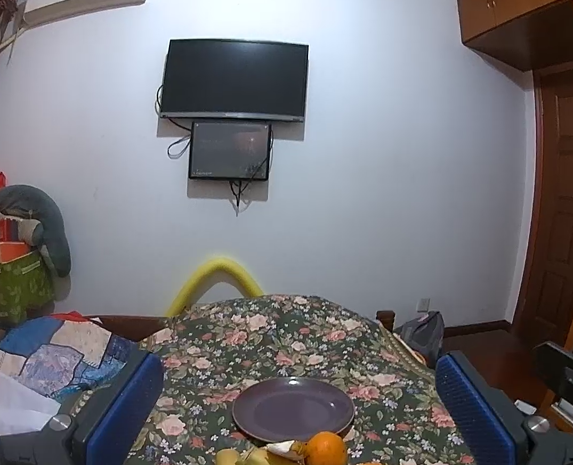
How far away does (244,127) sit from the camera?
1542 mm

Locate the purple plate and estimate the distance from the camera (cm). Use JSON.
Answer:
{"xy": [293, 409], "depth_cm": 48.0}

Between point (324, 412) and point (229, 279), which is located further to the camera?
point (229, 279)

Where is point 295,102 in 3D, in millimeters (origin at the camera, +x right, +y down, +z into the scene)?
(38, -663, 1572)

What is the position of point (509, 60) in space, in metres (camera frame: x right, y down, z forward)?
(1.587, -1.304, 1.736)

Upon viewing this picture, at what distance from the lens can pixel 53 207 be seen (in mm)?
1400

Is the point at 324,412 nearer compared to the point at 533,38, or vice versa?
the point at 324,412

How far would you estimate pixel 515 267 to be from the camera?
204.9 cm

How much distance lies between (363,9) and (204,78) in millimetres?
1041

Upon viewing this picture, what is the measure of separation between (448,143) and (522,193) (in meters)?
0.801

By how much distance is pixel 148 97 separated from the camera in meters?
1.515

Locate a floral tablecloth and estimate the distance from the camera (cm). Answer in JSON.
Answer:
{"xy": [256, 342], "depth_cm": 75.8}

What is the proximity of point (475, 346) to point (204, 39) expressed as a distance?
8.317 feet

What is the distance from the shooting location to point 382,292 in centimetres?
188.5

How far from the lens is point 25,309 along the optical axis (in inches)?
46.14

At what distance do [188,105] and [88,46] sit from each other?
79.6 centimetres

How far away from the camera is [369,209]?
1.790 m

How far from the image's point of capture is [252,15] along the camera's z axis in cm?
153.0
